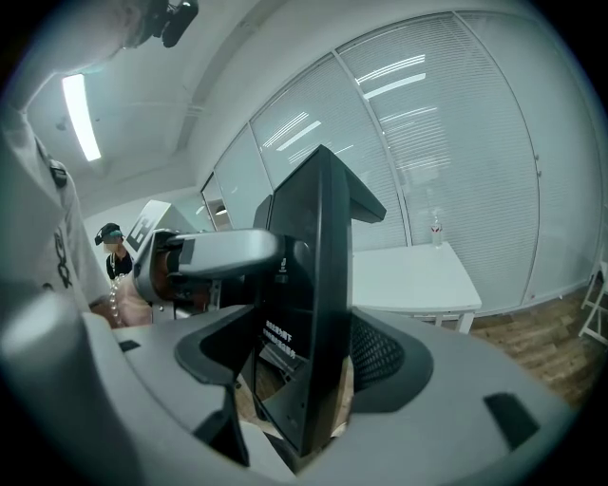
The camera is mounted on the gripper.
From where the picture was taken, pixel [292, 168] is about 4.2 ft away.
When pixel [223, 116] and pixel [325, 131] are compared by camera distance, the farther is pixel [223, 116].
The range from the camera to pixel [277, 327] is 0.3 ft.
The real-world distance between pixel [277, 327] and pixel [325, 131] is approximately 4.3 ft.
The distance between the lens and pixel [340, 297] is 0.3 ft.
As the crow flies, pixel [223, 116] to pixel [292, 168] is 4.9 ft.
